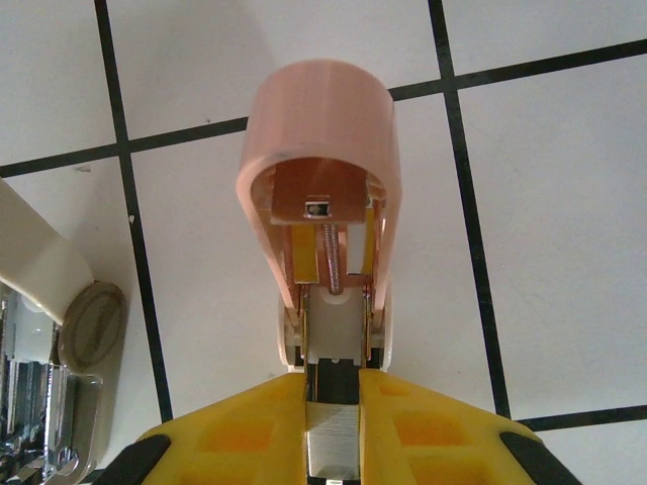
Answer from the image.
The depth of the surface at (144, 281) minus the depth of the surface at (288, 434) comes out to 2.3 in.
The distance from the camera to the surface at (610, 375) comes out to 4.4 in.
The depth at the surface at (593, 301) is 4.4 in.
